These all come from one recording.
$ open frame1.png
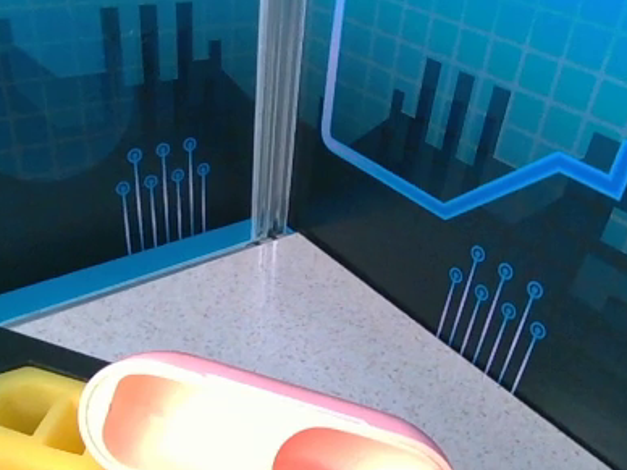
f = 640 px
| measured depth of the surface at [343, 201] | 0.819 metres. |
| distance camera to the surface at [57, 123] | 0.693 metres. |
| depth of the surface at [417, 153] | 0.700 metres. |
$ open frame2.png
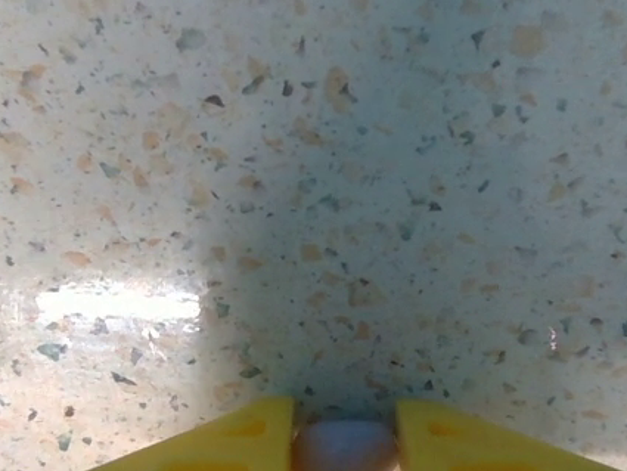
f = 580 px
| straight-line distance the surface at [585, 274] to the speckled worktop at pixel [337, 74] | 0.045 metres. |
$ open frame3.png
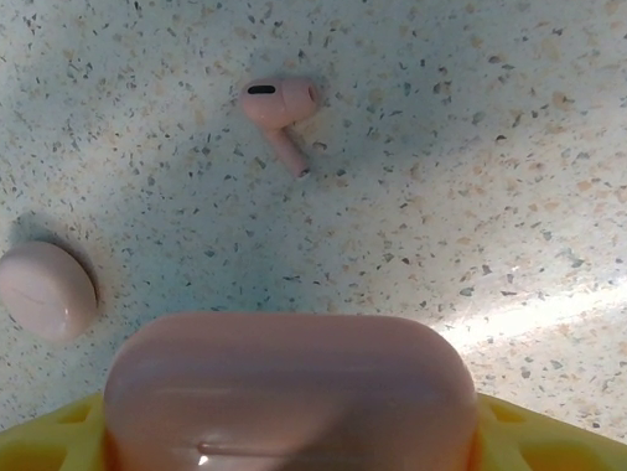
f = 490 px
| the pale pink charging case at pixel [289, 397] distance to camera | 0.069 metres. |
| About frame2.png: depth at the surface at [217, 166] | 0.079 metres. |
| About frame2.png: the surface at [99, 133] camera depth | 0.079 metres. |
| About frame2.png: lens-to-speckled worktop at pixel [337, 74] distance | 0.073 metres. |
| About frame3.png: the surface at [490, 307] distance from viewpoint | 0.155 metres. |
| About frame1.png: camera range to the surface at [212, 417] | 0.095 metres. |
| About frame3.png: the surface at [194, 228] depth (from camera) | 0.182 metres. |
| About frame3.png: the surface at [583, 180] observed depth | 0.131 metres. |
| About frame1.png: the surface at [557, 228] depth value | 0.583 metres. |
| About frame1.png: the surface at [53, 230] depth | 0.750 metres. |
